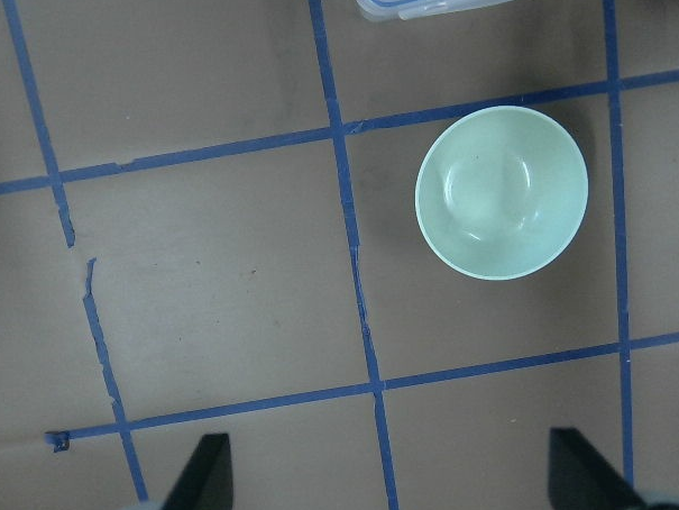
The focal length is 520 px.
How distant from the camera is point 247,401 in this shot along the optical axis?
50.1cm

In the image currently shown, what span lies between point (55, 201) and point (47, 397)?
188 mm

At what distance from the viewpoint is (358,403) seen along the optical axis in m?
0.503

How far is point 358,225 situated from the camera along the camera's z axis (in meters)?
0.465

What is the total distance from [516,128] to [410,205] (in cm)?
10.8

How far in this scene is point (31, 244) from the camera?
18.31 inches

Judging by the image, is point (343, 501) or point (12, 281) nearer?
point (12, 281)

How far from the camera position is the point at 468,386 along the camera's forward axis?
50.0cm

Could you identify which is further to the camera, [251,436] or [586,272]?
[251,436]

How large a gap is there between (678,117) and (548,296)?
190mm

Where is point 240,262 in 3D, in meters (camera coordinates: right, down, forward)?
(-0.089, 0.007, 0.471)

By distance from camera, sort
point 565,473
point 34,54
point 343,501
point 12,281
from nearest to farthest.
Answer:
1. point 565,473
2. point 34,54
3. point 12,281
4. point 343,501

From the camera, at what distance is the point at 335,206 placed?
46.1 cm

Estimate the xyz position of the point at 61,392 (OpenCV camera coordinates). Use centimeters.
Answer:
(-26.4, 13.0, 49.8)

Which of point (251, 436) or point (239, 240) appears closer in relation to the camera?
point (239, 240)

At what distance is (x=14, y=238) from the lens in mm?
464

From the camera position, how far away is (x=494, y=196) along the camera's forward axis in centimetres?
45.5

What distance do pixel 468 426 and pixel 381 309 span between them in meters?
0.149

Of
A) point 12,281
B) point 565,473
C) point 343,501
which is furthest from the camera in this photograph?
point 343,501

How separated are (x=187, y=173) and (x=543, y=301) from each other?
34.1 centimetres

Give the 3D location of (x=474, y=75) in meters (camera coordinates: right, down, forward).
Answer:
(0.113, -0.151, 0.438)

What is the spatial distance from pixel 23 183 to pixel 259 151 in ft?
0.678

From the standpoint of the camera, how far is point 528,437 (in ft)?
1.682
